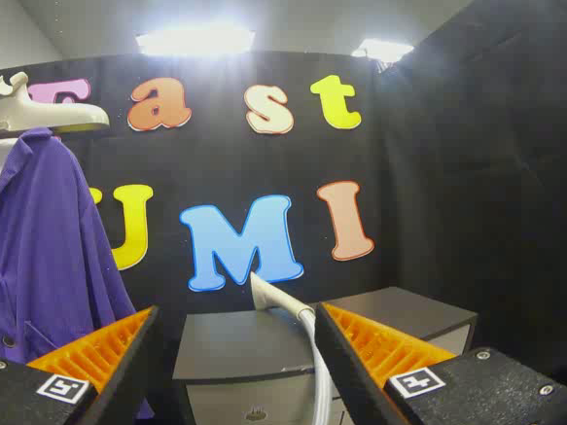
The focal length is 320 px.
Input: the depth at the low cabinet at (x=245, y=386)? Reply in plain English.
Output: The z-distance from the camera to the low cabinet at (x=245, y=386) is 382 millimeters.
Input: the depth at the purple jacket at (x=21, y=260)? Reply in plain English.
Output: The z-distance from the camera to the purple jacket at (x=21, y=260) is 336 millimeters.
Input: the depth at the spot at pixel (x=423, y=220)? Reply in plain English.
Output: The z-distance from the camera to the spot at pixel (x=423, y=220) is 1017 millimeters.
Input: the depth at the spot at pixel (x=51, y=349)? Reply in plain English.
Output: The z-distance from the camera to the spot at pixel (x=51, y=349) is 325 millimeters.
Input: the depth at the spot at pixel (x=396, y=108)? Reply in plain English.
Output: The z-distance from the camera to the spot at pixel (x=396, y=108) is 1150 millimeters.
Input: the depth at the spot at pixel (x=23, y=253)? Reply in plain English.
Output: The z-distance from the camera to the spot at pixel (x=23, y=253) is 340 millimeters.
